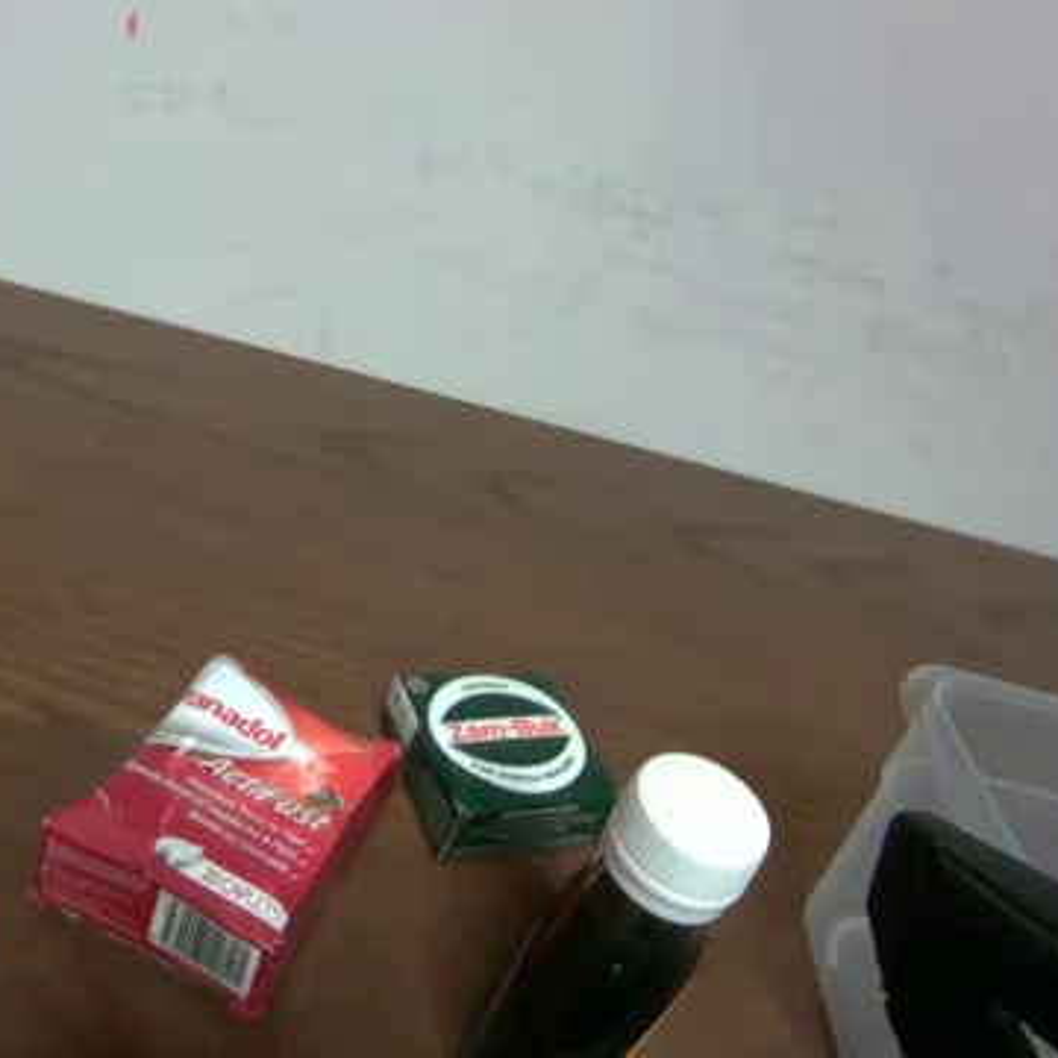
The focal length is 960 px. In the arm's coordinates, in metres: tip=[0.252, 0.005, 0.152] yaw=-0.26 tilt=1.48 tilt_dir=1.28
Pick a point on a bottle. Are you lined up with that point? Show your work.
Bottle: pixel (671, 886)
Going straight down, the gripper lands: below the picture
Error right in the picture ≈ 0.075 m
Error up in the picture ≈ 0.061 m
Picture right, in the arm's axes = (cos(yaw), sin(yaw)) = (cos(-0.26), sin(-0.26)) = (0.966, -0.257)
Picture up, in the arm's axes = (-sin(yaw), cos(yaw)) = (0.257, 0.966)
Move = error right * picture right + error up * picture up = 0.075 * (0.966, -0.257) + 0.061 * (0.257, 0.966) = (0.088, 0.040) m
New position = tip + move = (0.252, 0.005) + (0.088, 0.040) = (0.340, 0.045) m
Length of the move = sqrt(0.088^2 + 0.040^2) = 0.097 m
Lined up (within 0.02 m)? 0.097 >= 0.02, so no
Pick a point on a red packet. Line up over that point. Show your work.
Red packet: pixel (221, 833)
Going straight down, the gripper lands: below the picture
Error right in the picture ≈ -0.012 m
Error up in the picture ≈ 0.113 m
Picture right, in the arm's axes = (cos(yaw), sin(yaw)) = (cos(-0.26), sin(-0.26)) = (0.966, -0.257)
Picture up, in the arm's axes = (-sin(yaw), cos(yaw)) = (0.257, 0.966)
Move = error right * picture right + error up * picture up = -0.012 * (0.966, -0.257) + 0.113 * (0.257, 0.966) = (0.017, 0.112) m
New position = tip + move = (0.252, 0.005) + (0.017, 0.112) = (0.269, 0.117) m
Length of the move = sqrt(0.017^2 + 0.112^2) = 0.113 m
Lined up before the move (within 0.02 m)? 0.113 >= 0.02, so no
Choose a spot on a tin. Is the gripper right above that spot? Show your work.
Tin: pixel (498, 759)
Going straight down, the gripper lands: below the picture
Error right in the picture ≈ 0.074 m
Error up in the picture ≈ 0.172 m
Picture right, in the arm's axes = (cos(yaw), sin(yaw)) = (cos(-0.26), sin(-0.26)) = (0.966, -0.257)
Picture up, in the arm's axes = (-sin(yaw), cos(yaw)) = (0.257, 0.966)
Move = error right * picture right + error up * picture up = 0.074 * (0.966, -0.257) + 0.172 * (0.257, 0.966) = (0.116, 0.147) m
New position = tip + move = (0.252, 0.005) + (0.116, 0.147) = (0.368, 0.152) m
Length of the move = sqrt(0.116^2 + 0.147^2) = 0.187 m
Lined up (within 0.02 m)? 0.187 >= 0.02, so no
